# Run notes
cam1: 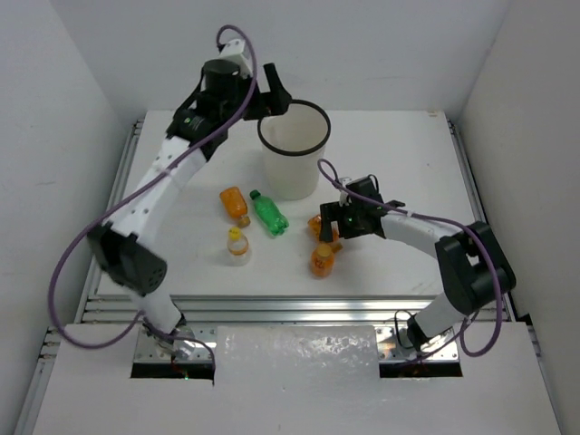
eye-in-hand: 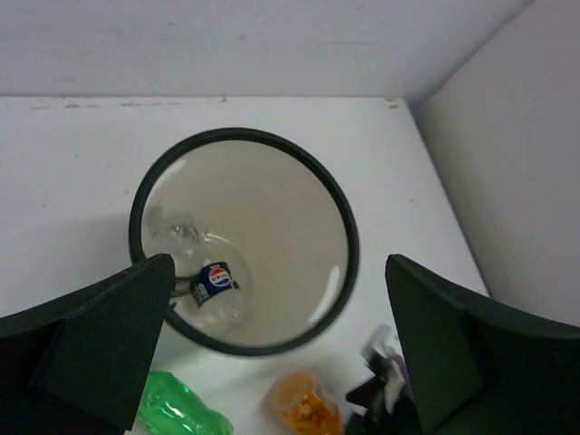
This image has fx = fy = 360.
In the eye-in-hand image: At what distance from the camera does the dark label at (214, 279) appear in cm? 43.6 cm.
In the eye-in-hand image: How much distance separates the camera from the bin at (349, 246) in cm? 32.8 cm.
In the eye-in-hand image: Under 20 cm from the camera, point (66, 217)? No.
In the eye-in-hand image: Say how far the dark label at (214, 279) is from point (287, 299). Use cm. 10.0 cm.
